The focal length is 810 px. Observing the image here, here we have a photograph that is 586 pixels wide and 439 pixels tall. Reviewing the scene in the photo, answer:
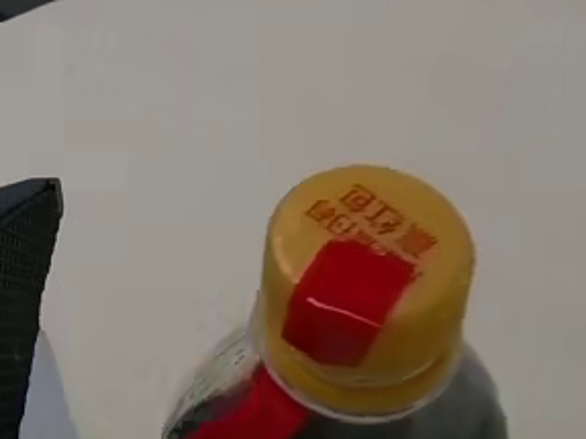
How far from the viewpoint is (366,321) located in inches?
4.37

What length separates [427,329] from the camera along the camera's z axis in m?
0.12

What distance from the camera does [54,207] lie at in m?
0.10

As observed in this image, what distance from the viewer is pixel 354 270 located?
4.50 inches
